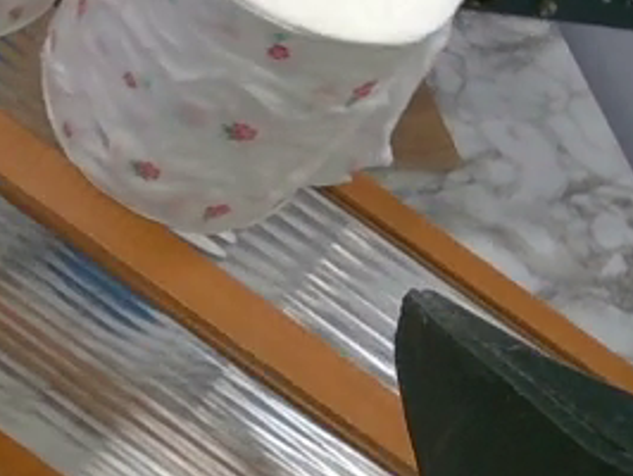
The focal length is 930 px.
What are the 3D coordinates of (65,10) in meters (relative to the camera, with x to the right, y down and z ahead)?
(-0.084, -0.076, 0.301)

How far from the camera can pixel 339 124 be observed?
288mm

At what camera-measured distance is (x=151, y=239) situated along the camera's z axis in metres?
0.322

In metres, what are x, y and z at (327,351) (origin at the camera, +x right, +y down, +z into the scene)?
(0.003, 0.039, 0.332)

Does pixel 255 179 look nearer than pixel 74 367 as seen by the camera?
Yes

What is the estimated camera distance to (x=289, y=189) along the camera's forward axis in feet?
1.060

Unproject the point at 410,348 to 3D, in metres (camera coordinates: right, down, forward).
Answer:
(0.013, 0.016, 0.143)

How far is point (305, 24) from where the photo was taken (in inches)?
9.59

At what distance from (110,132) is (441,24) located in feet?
0.354

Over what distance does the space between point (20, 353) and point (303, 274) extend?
0.288 metres

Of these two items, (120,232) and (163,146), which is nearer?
(163,146)

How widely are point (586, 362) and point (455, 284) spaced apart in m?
0.061

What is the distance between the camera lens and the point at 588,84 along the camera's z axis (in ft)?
3.581

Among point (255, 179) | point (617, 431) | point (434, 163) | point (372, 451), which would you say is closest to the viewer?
point (617, 431)

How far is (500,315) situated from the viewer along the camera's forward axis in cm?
39.3

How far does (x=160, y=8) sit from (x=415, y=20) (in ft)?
0.231

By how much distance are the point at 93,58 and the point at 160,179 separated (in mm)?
46

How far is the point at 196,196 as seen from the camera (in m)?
0.313

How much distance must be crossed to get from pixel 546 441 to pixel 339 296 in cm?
27.8

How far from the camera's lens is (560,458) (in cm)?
9.2

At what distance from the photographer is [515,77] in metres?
1.011

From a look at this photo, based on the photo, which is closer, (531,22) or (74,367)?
(74,367)

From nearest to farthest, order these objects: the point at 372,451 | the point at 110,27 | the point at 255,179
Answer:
the point at 110,27
the point at 255,179
the point at 372,451
